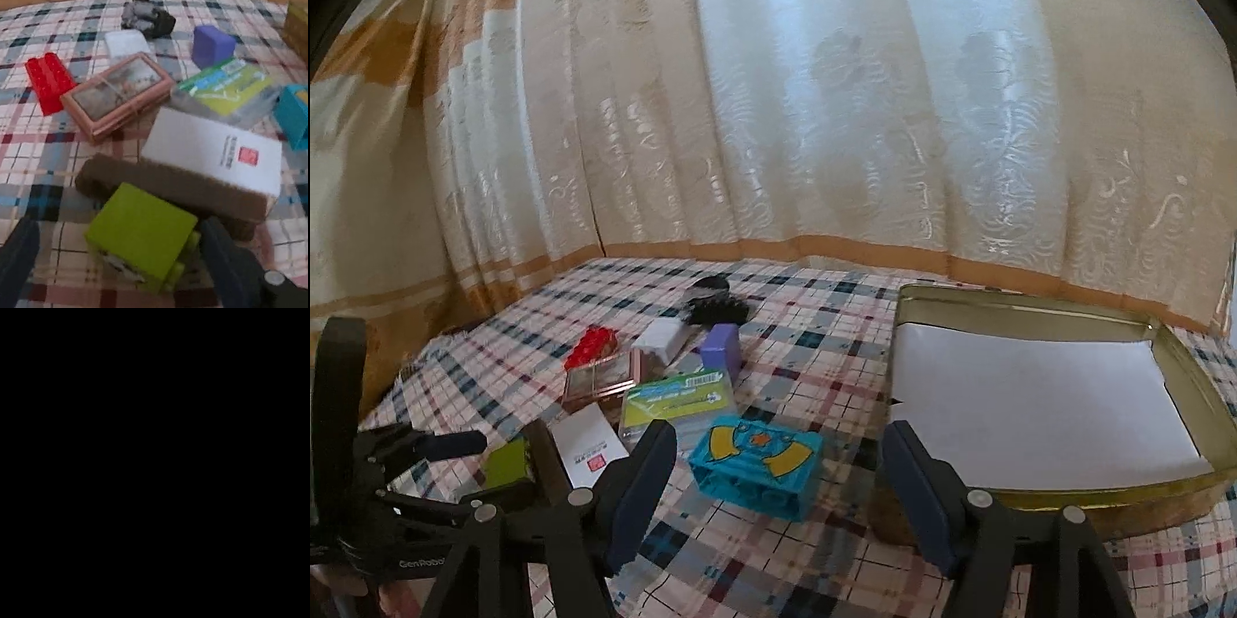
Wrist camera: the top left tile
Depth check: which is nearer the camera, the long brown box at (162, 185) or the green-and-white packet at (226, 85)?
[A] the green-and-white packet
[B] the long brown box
B
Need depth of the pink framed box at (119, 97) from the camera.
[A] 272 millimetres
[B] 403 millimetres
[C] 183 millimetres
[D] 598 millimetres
C
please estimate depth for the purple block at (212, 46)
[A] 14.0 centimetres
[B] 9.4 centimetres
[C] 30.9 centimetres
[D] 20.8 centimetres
D
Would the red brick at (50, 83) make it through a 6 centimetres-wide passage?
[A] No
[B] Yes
B
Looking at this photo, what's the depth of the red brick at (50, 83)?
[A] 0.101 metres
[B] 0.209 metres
B
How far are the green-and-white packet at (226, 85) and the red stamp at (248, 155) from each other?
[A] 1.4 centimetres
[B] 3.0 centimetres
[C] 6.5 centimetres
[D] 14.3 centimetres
C
